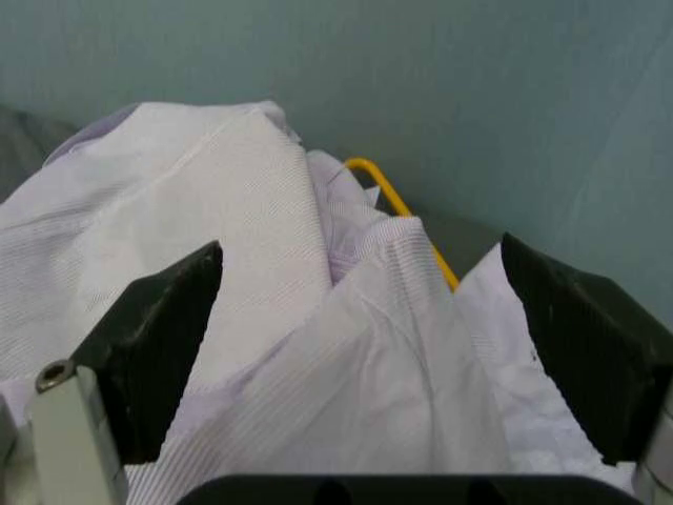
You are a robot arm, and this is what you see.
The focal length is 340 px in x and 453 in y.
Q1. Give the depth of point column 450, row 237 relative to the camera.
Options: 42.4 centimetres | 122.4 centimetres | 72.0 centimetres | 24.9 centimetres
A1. 42.4 centimetres

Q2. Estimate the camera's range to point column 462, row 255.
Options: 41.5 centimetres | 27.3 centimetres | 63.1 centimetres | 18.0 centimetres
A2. 41.5 centimetres

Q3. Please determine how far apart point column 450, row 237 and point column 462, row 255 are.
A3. 2.2 centimetres

